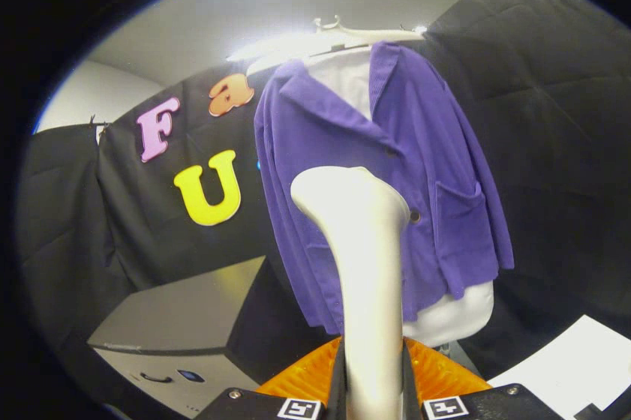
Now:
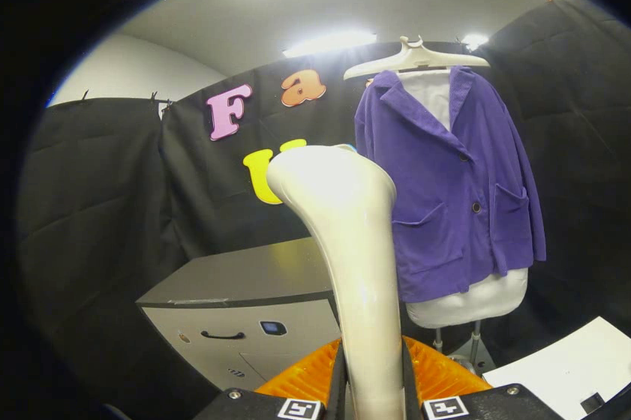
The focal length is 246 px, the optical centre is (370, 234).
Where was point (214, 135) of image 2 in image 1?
[144, 156]
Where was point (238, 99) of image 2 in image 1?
[166, 114]
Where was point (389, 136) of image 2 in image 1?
[293, 136]
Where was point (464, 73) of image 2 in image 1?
[388, 47]
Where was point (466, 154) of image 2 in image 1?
[393, 146]
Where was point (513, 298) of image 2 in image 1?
[477, 318]
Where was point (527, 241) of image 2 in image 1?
[487, 249]
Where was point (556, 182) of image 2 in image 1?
[518, 170]
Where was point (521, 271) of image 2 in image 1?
[484, 286]
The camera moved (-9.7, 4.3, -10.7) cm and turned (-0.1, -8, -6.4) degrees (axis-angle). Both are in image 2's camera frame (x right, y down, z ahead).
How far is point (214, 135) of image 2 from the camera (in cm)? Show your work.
Same point in image 1: (144, 156)
Lens distortion: too large to triangulate
Estimated depth ≈ 92.5 cm
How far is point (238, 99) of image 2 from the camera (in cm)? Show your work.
Same point in image 1: (166, 114)
Lens distortion: too large to triangulate
Estimated depth ≈ 90.7 cm
